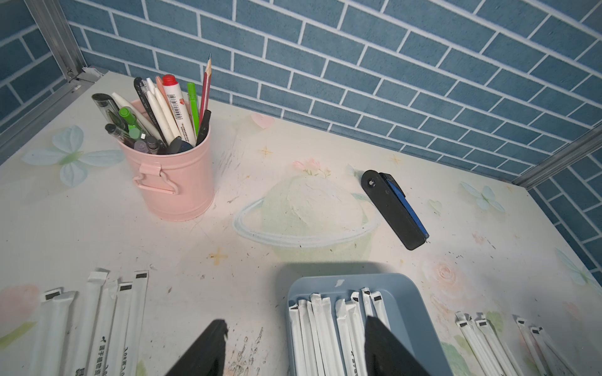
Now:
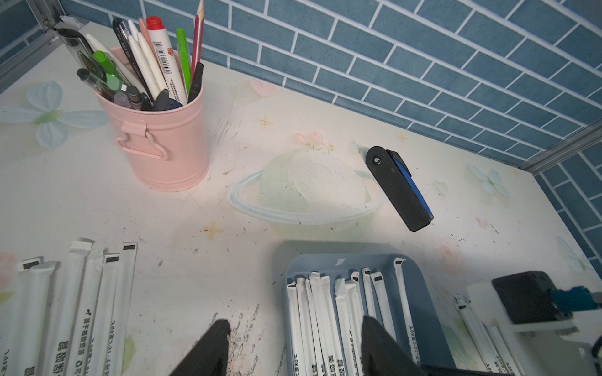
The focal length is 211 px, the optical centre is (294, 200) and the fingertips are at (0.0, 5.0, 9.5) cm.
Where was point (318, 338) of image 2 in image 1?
[320, 359]
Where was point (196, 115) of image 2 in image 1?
[204, 154]
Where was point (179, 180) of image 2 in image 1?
[188, 210]
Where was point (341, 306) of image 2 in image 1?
[343, 327]
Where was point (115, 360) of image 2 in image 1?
out of view
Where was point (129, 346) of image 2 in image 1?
[140, 371]
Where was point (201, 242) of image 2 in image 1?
[208, 268]
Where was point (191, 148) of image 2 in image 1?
[198, 182]
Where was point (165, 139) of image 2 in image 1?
[177, 176]
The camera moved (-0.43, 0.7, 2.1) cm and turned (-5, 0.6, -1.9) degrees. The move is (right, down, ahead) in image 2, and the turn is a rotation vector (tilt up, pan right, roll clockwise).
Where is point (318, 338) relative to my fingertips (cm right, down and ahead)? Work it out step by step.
Same point in image 1: (320, 359)
Lens distortion: small
Corrected for the turn = (320, 359) rotated by (5, -0.6, 1.9) degrees = (312, 332)
Parallax in x = 312 - 318 = -6 px, too small to triangulate
Estimated depth ≈ 23.6 cm
Right of the camera ≈ 2.7 cm
Down from the camera ≈ 14.3 cm
Offset = (right, down, depth) - fingertips = (2.7, 14.3, 23.6) - (0.0, 5.0, 9.5) = (2.7, 9.3, 14.1) cm
Would closing now pinch that exact spot? no
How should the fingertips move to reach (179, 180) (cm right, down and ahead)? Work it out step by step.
Same point in image 1: (188, 210)
Lens distortion: small
Corrected for the turn = (188, 210) rotated by (5, -0.6, 1.9) degrees = (185, 188)
Parallax in y = 188 - 180 = 8 px, too small to triangulate
Estimated depth ≈ 26.2 cm
Right of the camera = (x - centre x) · depth / focal length = (179 - 294) · 26.2 / 211 = -14.3 cm
Down from the camera = (y - centre y) · depth / focal length = (180 - 200) · 26.2 / 211 = -2.5 cm
Offset = (right, down, depth) - fingertips = (-14.3, -2.5, 26.2) - (0.0, 5.0, 9.5) = (-14.3, -7.5, 16.7) cm
Would closing now pinch that exact spot? no
